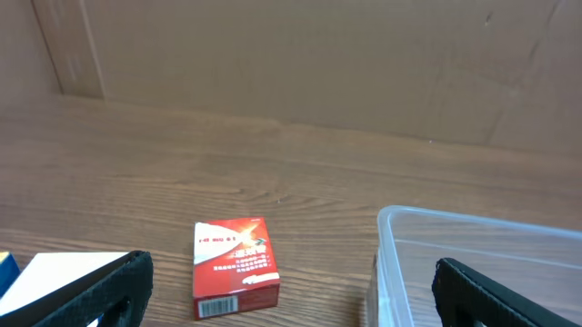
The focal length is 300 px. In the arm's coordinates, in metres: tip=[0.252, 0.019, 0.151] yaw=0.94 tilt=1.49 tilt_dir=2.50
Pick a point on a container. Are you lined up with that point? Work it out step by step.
Container: at (526, 254)
Where the gripper would land if lowered vertically: below the image
Gap right in the image ≈ 0.209 m
Gap up in the image ≈ 0.107 m
Image right, in the arm's axes = (cos(yaw), sin(yaw)) = (cos(0.94), sin(0.94)) = (0.590, 0.808)
Image up, in the arm's axes = (-sin(yaw), cos(yaw)) = (-0.808, 0.590)
Move = gap right * image right + gap up * image up = 0.209 * (0.590, 0.808) + 0.107 * (-0.808, 0.590) = (0.037, 0.232) m
New position = tip + move = (0.252, 0.019) + (0.037, 0.232) = (0.289, 0.251) m
Length of the move = sqrt(0.037^2 + 0.232^2) = 0.235 m
Lined up (within 0.02 m)? 0.235 >= 0.02, so no
